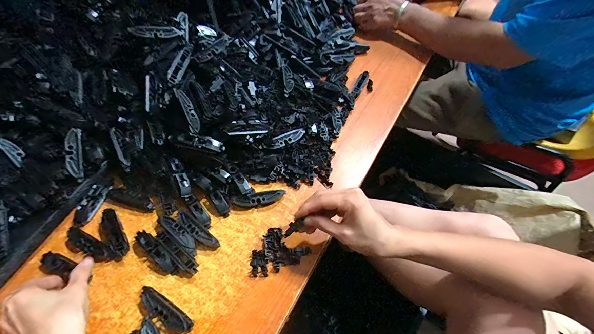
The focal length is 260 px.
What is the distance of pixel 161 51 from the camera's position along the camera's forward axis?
0.438m

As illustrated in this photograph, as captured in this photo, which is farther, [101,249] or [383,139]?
[383,139]

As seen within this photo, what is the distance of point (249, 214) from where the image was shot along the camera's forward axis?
1.309 ft

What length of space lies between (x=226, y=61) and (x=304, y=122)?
0.183 metres

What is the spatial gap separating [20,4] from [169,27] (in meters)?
0.223

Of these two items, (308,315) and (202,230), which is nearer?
(202,230)

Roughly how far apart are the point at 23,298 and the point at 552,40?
936 millimetres

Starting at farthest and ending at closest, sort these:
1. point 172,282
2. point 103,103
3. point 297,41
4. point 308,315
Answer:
1. point 308,315
2. point 297,41
3. point 103,103
4. point 172,282

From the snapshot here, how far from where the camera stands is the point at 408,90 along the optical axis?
54.6cm

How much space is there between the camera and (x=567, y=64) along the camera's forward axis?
57.2cm

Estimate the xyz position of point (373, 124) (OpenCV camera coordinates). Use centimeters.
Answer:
(14.6, -8.1, 49.9)

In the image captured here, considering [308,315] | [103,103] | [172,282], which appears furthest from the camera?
[308,315]

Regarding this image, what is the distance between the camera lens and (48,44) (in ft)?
1.374

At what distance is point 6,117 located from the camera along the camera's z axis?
0.378 m

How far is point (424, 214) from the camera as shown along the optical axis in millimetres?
516

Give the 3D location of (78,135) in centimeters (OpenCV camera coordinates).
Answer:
(-32.8, -4.8, 39.1)

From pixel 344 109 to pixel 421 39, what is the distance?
29.9cm

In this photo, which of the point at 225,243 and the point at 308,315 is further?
the point at 308,315

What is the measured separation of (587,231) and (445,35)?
0.699 m

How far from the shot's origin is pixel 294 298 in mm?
333

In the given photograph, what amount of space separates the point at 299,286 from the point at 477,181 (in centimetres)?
78.2

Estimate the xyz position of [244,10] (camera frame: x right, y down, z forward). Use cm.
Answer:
(-11.3, -34.0, 56.4)

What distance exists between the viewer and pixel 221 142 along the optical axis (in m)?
0.396
